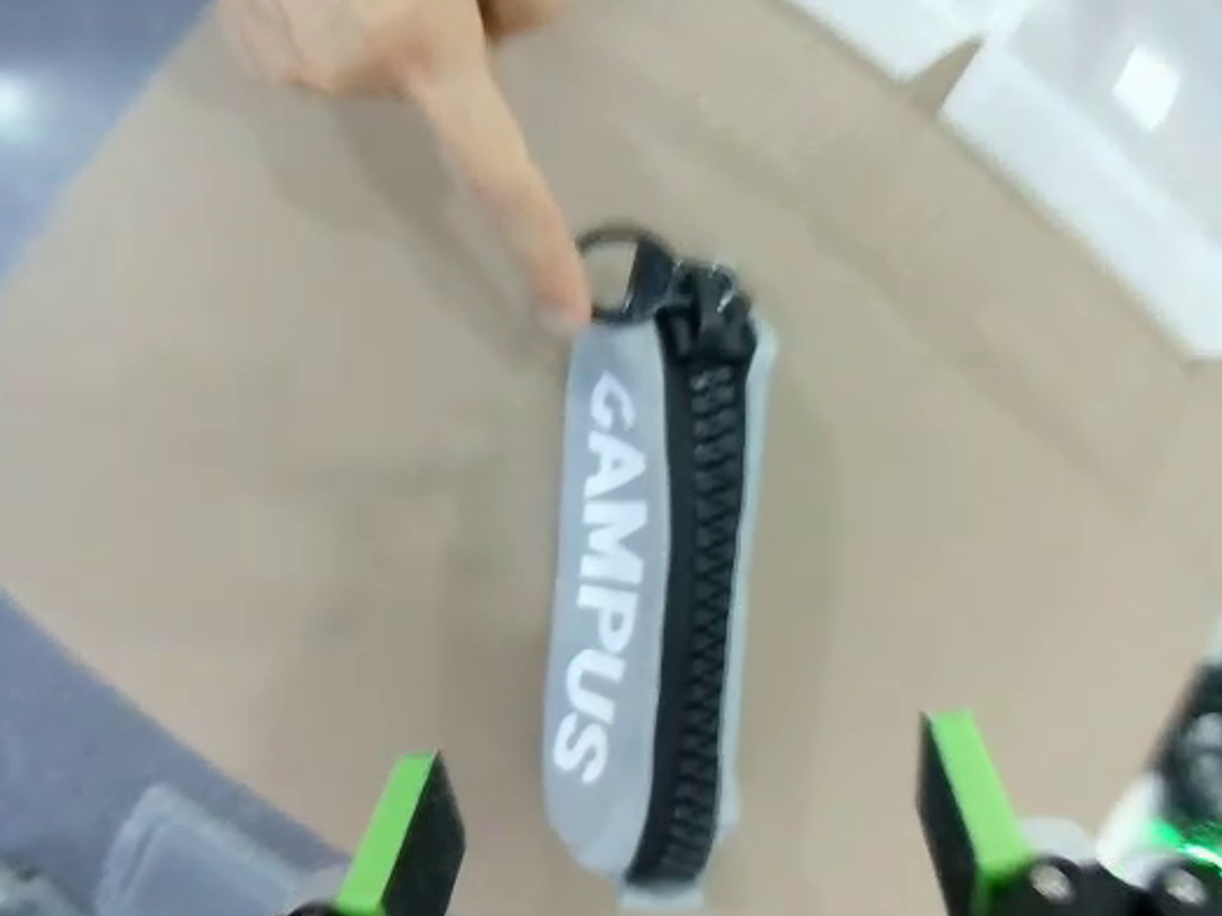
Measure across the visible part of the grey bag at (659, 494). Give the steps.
Actual size ~ 20.6 cm
Opposite edges: (626, 884), (680, 260)
Size in pixels = sqrt((680 - 626)**2 + (884 - 260)**2) = 626 px
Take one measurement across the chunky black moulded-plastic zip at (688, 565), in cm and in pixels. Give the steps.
Actual size ~ 19.9 cm
Opposite edges: (673, 258), (704, 864)
Size in pixels = sqrt((704 - 673)**2 + (864 - 258)**2) = 607 px
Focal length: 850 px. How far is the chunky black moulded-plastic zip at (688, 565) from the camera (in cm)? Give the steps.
Distance = focal length * actual size / size in pixels = 850 * 19.9 / 607 = 27.9 cm
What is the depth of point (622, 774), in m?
0.264
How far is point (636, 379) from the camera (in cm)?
27.2
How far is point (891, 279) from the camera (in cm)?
35.2
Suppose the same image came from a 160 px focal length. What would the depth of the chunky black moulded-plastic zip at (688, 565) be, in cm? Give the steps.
Distance = focal length * actual size / size in pixels = 160 * 19.9 / 607 = 5.2 cm
